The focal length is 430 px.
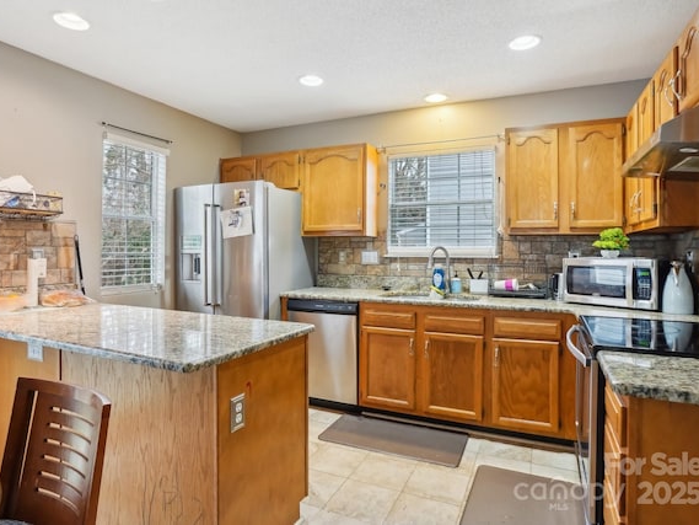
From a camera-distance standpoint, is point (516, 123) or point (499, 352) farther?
point (516, 123)

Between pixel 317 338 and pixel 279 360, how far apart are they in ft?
5.48

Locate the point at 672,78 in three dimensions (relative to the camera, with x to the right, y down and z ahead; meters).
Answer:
(1.49, -0.85, 2.05)

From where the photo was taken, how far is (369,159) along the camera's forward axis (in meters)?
3.72

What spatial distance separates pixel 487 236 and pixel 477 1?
1858 millimetres

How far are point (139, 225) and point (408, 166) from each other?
2.33 m

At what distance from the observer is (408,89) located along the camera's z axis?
332 centimetres

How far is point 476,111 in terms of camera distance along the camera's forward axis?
3.60 metres

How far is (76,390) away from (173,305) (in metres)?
2.70

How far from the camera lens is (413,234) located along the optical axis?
12.6 ft

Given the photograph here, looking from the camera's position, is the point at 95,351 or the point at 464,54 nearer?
the point at 95,351

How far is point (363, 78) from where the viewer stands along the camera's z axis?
3.11m

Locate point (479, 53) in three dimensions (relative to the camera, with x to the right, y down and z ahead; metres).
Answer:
(0.81, -1.30, 2.73)

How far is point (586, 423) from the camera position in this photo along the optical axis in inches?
75.9

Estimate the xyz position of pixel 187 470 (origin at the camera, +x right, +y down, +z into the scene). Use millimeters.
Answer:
(-580, 742, 1533)

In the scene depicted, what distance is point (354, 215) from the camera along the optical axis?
371cm

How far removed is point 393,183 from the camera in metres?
3.90

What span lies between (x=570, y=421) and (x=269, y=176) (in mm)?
3087

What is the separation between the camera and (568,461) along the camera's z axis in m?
2.66

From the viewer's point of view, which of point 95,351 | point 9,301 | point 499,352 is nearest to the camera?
point 95,351

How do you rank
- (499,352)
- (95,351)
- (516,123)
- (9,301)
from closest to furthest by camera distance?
(95,351) < (9,301) < (499,352) < (516,123)

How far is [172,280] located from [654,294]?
353 centimetres

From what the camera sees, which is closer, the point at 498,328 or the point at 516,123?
the point at 498,328
